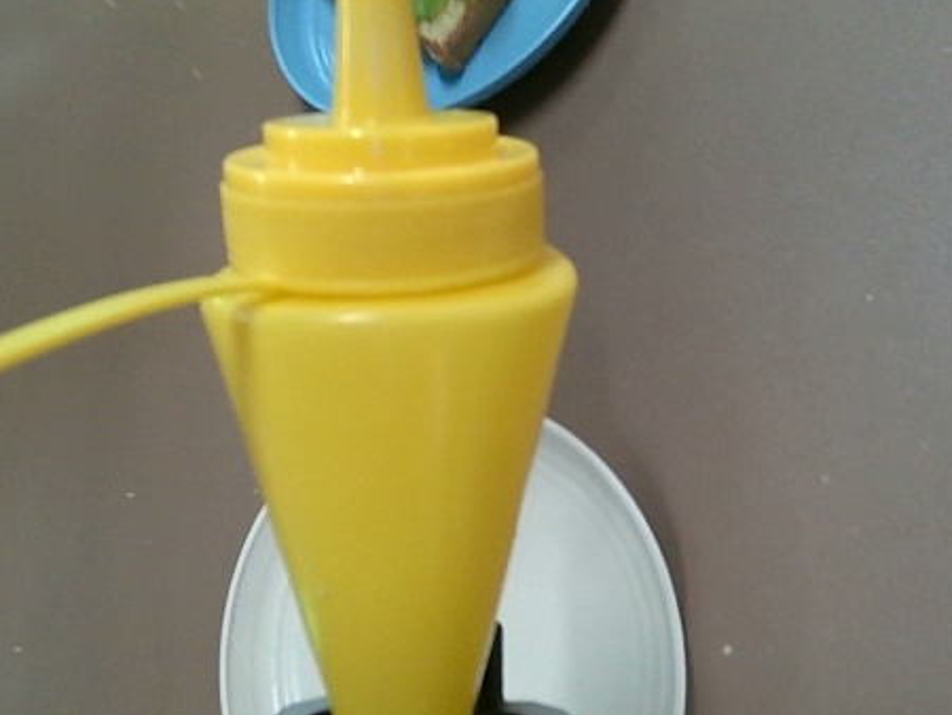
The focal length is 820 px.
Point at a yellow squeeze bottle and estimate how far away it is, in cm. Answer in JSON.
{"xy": [394, 364], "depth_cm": 8.9}
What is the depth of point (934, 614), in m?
0.252
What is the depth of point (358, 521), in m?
0.095
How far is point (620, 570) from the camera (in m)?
0.290
